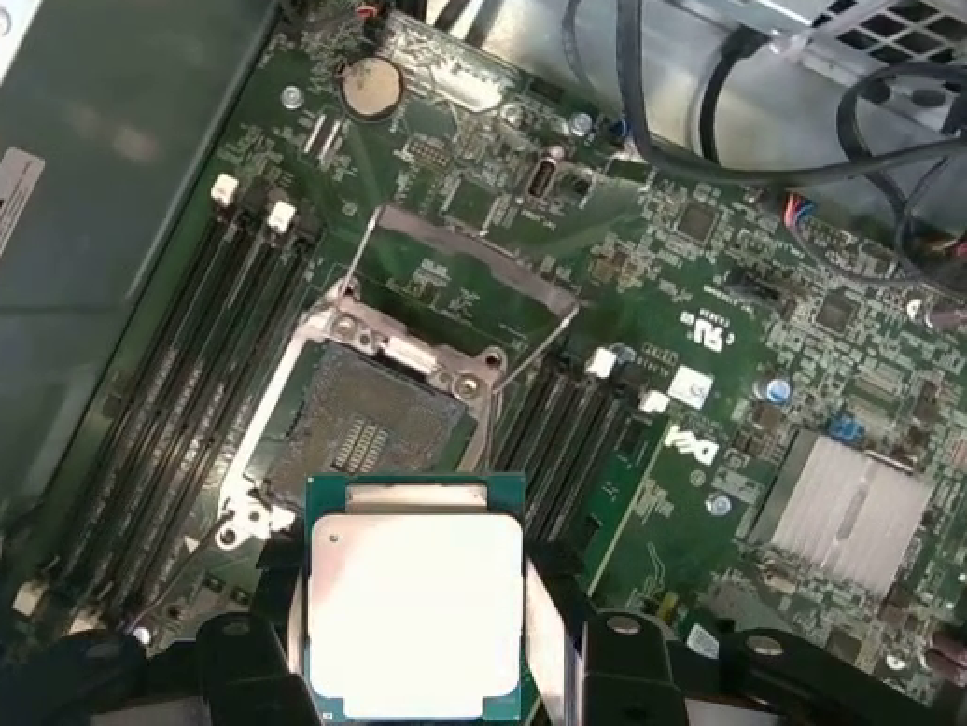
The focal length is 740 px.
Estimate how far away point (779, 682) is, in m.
0.095
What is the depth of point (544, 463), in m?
0.253
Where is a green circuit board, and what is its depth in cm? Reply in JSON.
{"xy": [659, 258], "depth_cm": 25.9}
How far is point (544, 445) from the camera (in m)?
0.253
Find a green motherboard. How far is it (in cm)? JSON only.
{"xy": [751, 361], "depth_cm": 25.8}
